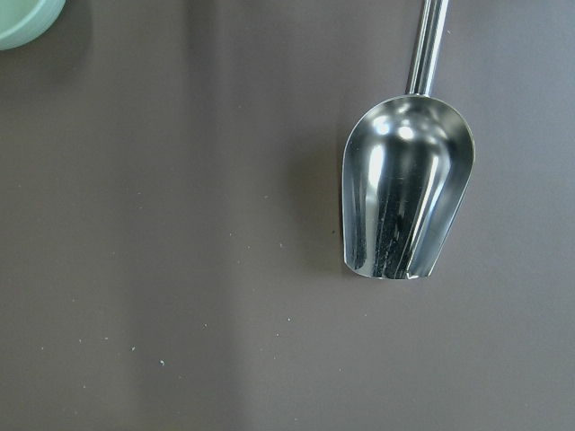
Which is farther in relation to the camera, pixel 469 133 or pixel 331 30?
pixel 331 30

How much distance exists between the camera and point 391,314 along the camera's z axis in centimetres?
35.2

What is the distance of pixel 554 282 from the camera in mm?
352

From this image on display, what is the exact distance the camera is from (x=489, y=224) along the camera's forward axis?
1.147ft

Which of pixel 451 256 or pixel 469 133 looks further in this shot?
pixel 451 256

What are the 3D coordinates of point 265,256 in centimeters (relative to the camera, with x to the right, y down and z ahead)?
(-1.9, 3.6, 35.0)

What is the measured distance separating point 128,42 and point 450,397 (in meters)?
0.403

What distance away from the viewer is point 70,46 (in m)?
0.342

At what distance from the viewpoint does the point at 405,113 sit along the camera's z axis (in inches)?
12.06

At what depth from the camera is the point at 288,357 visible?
353 mm

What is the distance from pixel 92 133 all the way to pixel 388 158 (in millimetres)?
243

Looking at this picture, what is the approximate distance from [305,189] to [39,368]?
0.892ft

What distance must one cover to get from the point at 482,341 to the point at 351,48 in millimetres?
271

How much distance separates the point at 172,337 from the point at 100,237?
0.104 m

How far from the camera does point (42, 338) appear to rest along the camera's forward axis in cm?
35.1

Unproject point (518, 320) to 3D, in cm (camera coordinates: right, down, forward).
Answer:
(19.6, 9.0, 35.3)

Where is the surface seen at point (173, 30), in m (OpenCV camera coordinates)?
(-0.095, -0.152, 0.342)

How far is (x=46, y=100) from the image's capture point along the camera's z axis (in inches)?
13.51

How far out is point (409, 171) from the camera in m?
0.323

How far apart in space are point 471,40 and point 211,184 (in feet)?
0.808
